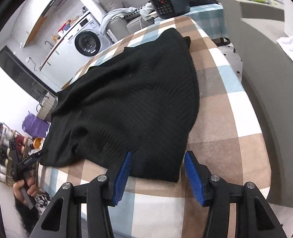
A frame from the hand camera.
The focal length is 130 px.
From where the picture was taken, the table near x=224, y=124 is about 12.1 cm away.
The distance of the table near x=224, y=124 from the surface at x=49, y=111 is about 179.7 cm.
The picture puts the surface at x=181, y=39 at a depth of 20.8 cm.
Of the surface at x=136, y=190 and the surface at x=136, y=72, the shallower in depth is the surface at x=136, y=190.
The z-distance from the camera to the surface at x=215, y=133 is 12.1 cm.
